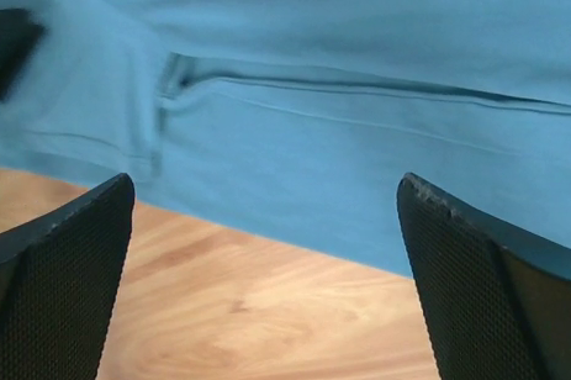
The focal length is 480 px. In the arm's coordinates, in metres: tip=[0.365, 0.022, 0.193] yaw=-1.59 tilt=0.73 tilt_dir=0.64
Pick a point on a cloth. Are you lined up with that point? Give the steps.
Cloth: pixel (265, 56)
Spot straight below the gripper: (402, 78)
Gap right in the picture ≈ -0.093 m
Gap up in the picture ≈ 0.007 m
Picture right, in the arm's axes = (cos(yaw), sin(yaw)) = (cos(-1.59), sin(-1.59)) = (-0.019, -1.000)
Picture up, in the arm's axes = (-sin(yaw), cos(yaw)) = (1.000, -0.019)
Move = gap right × picture right + gap up × picture up = -0.093 × (-0.019, -1.000) + 0.007 × (1.000, -0.019) = (0.009, 0.093) m
Target = tip + move = (0.365, 0.022) + (0.009, 0.093) = (0.374, 0.115) m
Distance to move = √(0.009² + 0.093²) = 0.093 m
Lined up (within 0.02 m)? 0.093 ≥ 0.02, so no
